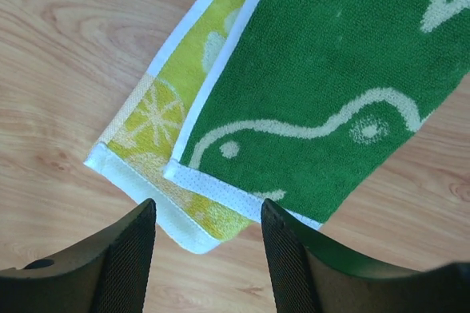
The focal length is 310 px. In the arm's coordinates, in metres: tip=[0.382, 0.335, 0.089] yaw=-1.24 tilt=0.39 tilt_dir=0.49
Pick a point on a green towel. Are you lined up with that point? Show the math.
Green towel: pixel (344, 59)
Going straight down, the gripper lands at: (214, 153)
Offset right in the image ≈ 0.070 m
Offset up in the image ≈ 0.059 m
Image right, in the arm's axes = (cos(yaw), sin(yaw)) = (cos(-1.24), sin(-1.24)) = (0.325, -0.946)
Image up, in the arm's axes = (-sin(yaw), cos(yaw)) = (0.946, 0.325)
Move = offset right * image right + offset up * image up = 0.070 * (0.325, -0.946) + 0.059 * (0.946, 0.325) = (0.079, -0.047) m
New position = tip + move = (0.382, 0.335) + (0.079, -0.047) = (0.461, 0.288) m
Distance to move = sqrt(0.079^2 + (-0.047)^2) = 0.092 m
Lined up (within 0.02 m)? 0.092 >= 0.02, so no
